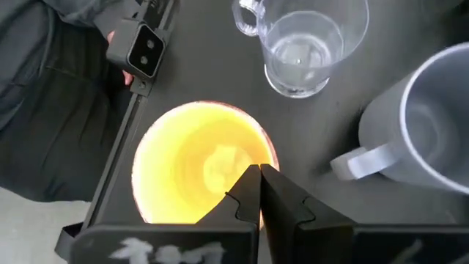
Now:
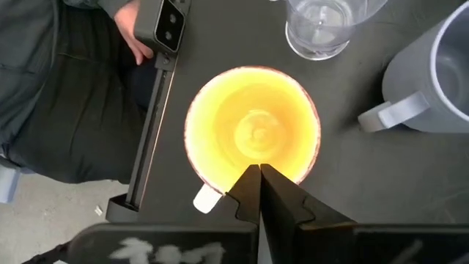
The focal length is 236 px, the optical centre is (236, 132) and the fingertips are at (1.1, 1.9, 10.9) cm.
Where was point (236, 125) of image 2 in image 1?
[204, 159]
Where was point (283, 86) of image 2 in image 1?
[245, 125]
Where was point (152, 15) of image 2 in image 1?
[128, 39]
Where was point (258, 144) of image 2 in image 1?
[224, 183]
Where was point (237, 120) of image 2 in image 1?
[204, 155]
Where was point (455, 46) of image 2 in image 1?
[430, 97]
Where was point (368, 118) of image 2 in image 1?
[339, 164]
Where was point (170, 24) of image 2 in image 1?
[147, 49]
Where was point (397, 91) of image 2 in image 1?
[372, 136]
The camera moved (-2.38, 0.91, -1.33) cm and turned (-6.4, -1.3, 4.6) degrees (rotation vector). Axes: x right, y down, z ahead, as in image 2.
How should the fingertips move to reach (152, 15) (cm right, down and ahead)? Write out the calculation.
Same point in image 1: (128, 39)
Lens distortion: small
With the camera's turn undone = (128, 39) rotated by (6.4, 1.3, -4.6) degrees = (121, 18)
Shift in x = 121 - 152 = -31 px
Pixels from centre = 121 - 236 = -115 px
Depth = (focal length * move right - pixels from centre * move ahead) / shift = (236 * (-2.38) - (-115) * (-1.33)) / (-31) = (-561.68 - 152.95) / (-31) = -714.63 / (-31) = 23.1 cm
Right of the camera ~ -8.3 cm
Down from the camera ~ -11.6 cm
Offset = (right, down, depth) - fingertips = (-8.3, -11.6, 23.1) - (1.1, 1.9, 10.9) = (-9.4, -13.5, 12.2) cm
Would the fingertips close on that exact spot? no
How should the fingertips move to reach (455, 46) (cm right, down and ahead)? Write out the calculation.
Same point in image 1: (430, 97)
Lens distortion: small
With the camera's turn undone = (430, 97) rotated by (6.4, 1.3, -4.6) degrees = (440, 52)
Shift in x = 440 - 455 = -15 px
Pixels from centre = 440 - 236 = 204 px
Depth = (focal length * move right - pixels from centre * move ahead) / shift = (236 * (-2.38) - 204 * (-1.33)) / (-15) = (-561.68 - (-271.32)) / (-15) = -290.36 / (-15) = 19.4 cm
Right of the camera ~ 18.3 cm
Down from the camera ~ -7.1 cm
Offset = (right, down, depth) - fingertips = (18.3, -7.1, 19.4) - (1.1, 1.9, 10.9) = (17.2, -9.0, 8.5) cm
Would the fingertips close on that exact spot? no
